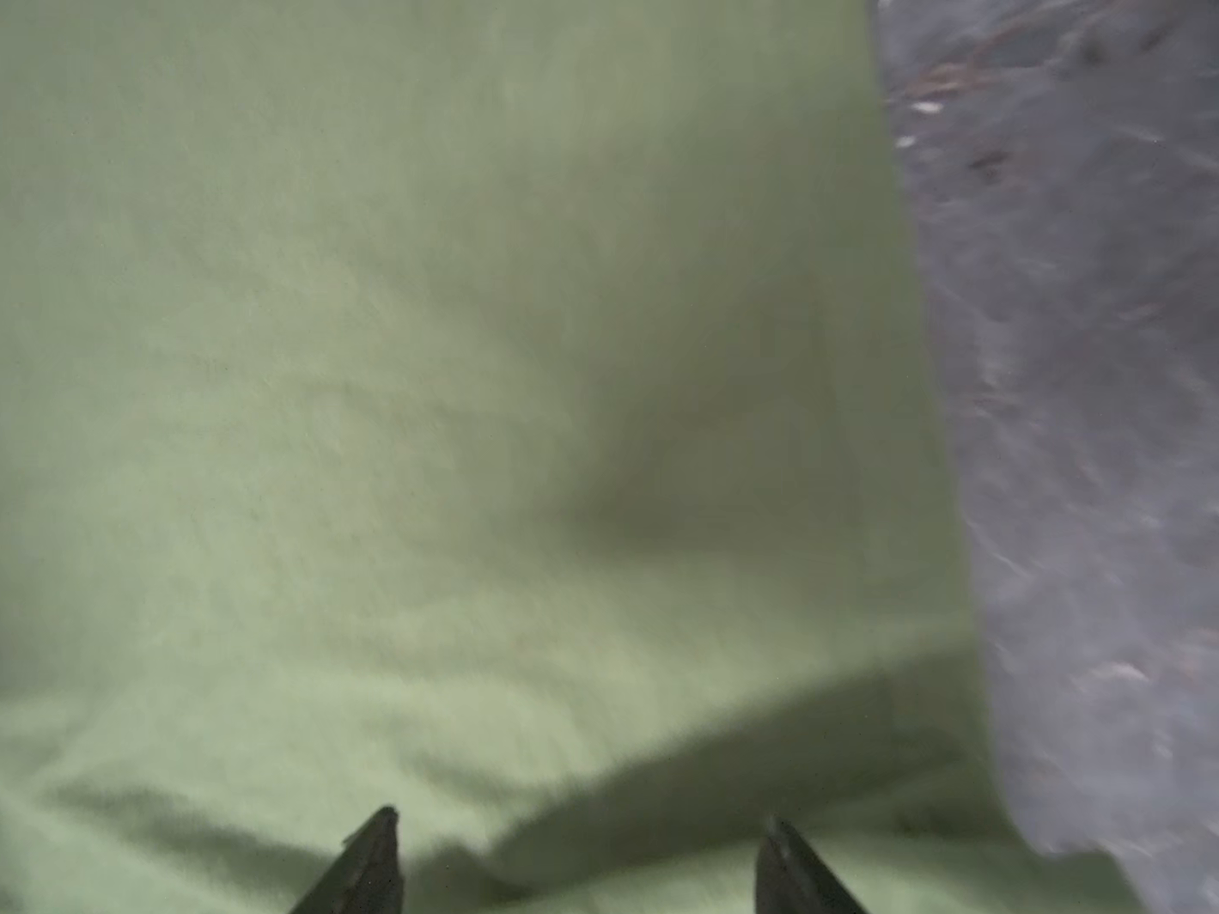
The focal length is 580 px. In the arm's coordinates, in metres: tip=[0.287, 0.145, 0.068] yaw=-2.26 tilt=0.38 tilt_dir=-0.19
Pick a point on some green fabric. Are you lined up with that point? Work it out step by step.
Green fabric: pixel (367, 448)
Spot straight below the gripper: (618, 691)
Gap right in the picture ≈ -0.065 m
Gap up in the picture ≈ 0.060 m
Picture right, in the arm's axes = (cos(yaw), sin(yaw)) = (cos(-2.26), sin(-2.26)) = (-0.636, -0.772)
Picture up, in the arm's axes = (-sin(yaw), cos(yaw)) = (0.772, -0.636)
Move = gap right × picture right + gap up × picture up = -0.065 × (-0.636, -0.772) + 0.060 × (0.772, -0.636) = (0.088, 0.012) m
Goal = tip + move = (0.287, 0.145) + (0.088, 0.012) = (0.375, 0.157) m
Distance to move = √(0.088² + 0.012²) = 0.089 m
Lined up (within 0.02 m)? 0.089 ≥ 0.02, so no
